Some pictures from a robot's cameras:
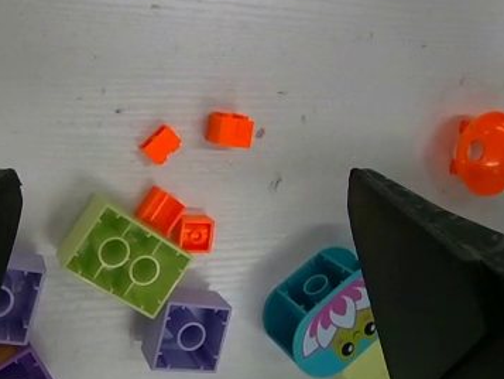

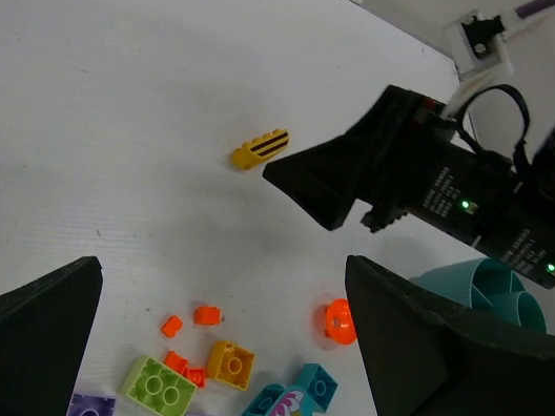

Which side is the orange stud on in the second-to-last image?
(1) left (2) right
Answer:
2
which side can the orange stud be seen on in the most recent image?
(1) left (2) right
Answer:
1
